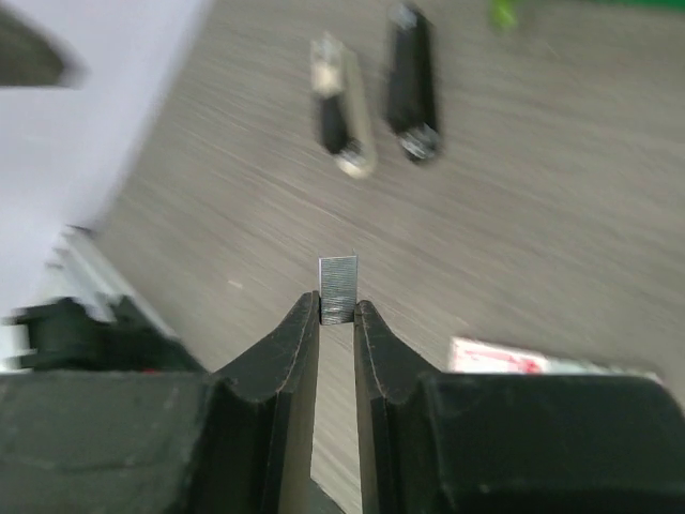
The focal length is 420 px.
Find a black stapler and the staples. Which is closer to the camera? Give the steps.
Black stapler: pixel (412, 90), depth ≈ 34.4 cm
Staples: pixel (338, 287), depth ≈ 14.0 cm
Depths: 14.0 < 34.4
Closer: staples
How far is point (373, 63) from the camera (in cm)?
44.2
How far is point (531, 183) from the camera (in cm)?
33.8
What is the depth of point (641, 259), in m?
0.29
